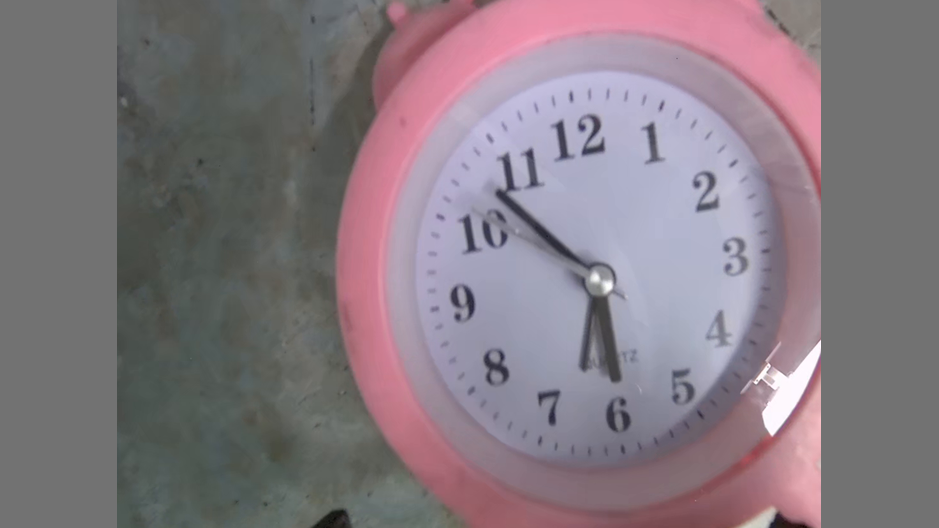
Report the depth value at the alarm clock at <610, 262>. About 8.6cm
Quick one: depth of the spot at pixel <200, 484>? About 14.6cm
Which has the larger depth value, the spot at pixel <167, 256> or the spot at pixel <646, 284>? The spot at pixel <167, 256>
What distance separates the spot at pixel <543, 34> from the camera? About 8.2cm
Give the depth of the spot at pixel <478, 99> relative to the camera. About 8.7cm
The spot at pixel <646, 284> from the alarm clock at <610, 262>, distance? About 0.9cm
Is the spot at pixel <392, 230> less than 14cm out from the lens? Yes
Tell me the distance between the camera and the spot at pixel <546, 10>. About 8.1cm
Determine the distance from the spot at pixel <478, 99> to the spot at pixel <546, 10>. About 2.0cm
